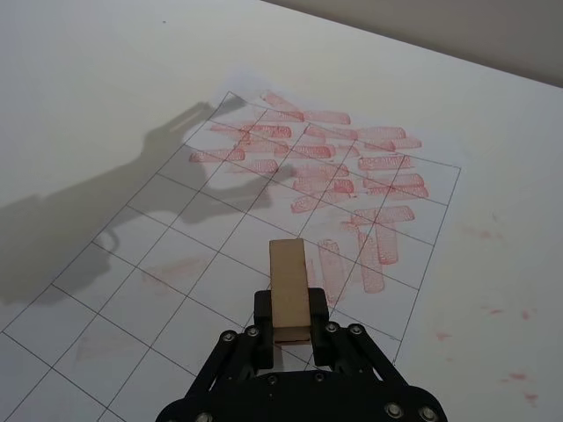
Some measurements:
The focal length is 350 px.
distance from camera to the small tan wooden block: 163 mm.
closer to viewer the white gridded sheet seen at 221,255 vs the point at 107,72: The white gridded sheet seen at 221,255.
